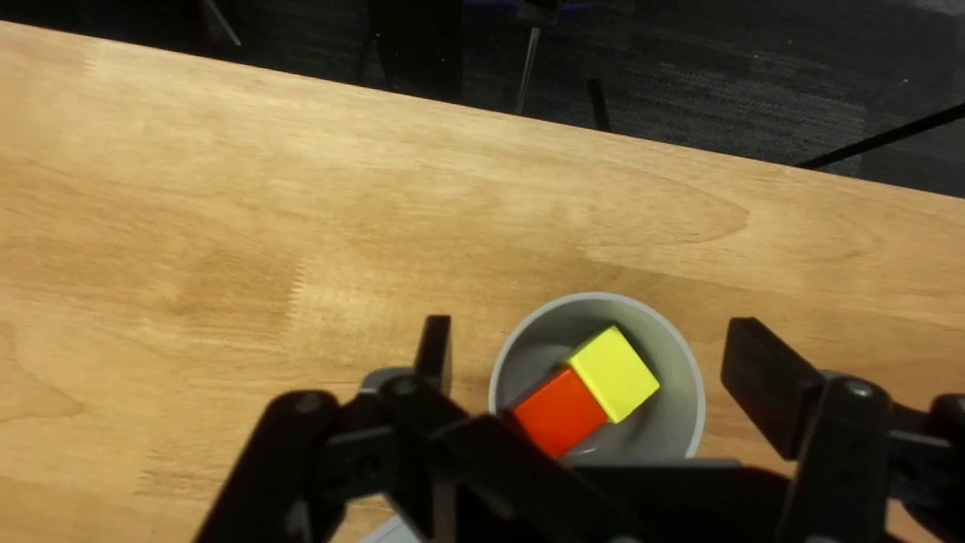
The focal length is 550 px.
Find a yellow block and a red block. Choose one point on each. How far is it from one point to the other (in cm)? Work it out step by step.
Yellow block: at (608, 364), depth ~ 23.9 cm
Red block: at (561, 415), depth ~ 23.8 cm
Difference across the image ~ 3.0 cm
Depth difference = 23.9 - 23.8 = 0.1 cm
Straight-line distance = sqrt(difference across the image**2 + depth difference**2) = sqrt(3.0**2 + 0.1**2) = 3.0 cm
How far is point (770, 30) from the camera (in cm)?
113.4
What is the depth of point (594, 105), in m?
1.096
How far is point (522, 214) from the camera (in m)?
0.290
